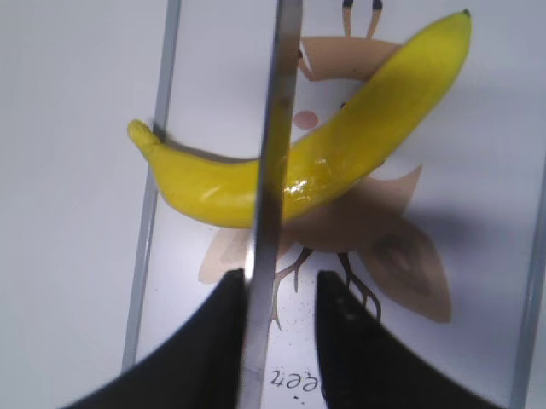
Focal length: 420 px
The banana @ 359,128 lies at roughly 7.9 inches from the camera.
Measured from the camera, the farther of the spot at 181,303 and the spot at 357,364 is the spot at 181,303.
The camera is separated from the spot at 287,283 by 9.2 inches.
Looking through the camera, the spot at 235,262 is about 9.4 inches away.
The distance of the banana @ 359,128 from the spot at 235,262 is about 4.0 inches.
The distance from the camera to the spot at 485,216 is 8.8 inches.
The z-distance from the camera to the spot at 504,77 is 8.9 inches.
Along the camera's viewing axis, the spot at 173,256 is 9.5 inches out.
